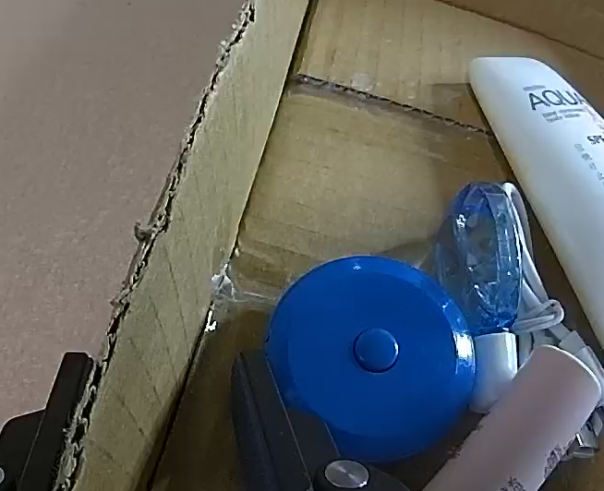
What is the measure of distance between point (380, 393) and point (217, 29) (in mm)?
149

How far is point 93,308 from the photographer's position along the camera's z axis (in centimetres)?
13.9

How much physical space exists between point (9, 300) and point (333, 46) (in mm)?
139

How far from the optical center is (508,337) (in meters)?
0.129

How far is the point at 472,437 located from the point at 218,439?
2.23 inches

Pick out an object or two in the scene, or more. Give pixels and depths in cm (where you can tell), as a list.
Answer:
- pink bottle (518, 431): 11.2 cm
- blue round tape measure (366, 353): 12.3 cm
- clear blue mini fan (486, 246)
- white sunscreen tube (601, 219): 14.1 cm

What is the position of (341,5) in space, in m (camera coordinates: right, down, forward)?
(0.019, -0.094, 0.213)

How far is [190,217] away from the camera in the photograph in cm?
9.7

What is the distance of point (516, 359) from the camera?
12.8cm

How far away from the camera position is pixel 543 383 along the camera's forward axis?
115mm

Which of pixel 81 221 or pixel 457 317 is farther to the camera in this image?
pixel 81 221

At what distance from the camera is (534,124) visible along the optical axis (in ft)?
0.535

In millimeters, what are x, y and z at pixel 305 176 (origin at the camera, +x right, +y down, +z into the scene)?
(1, -20, 168)

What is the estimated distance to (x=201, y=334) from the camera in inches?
5.25

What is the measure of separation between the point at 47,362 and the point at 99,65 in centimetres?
11.0

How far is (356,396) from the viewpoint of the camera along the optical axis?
0.387 feet

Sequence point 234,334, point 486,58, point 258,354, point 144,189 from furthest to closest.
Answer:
point 486,58
point 144,189
point 234,334
point 258,354

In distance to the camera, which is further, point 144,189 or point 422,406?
point 144,189
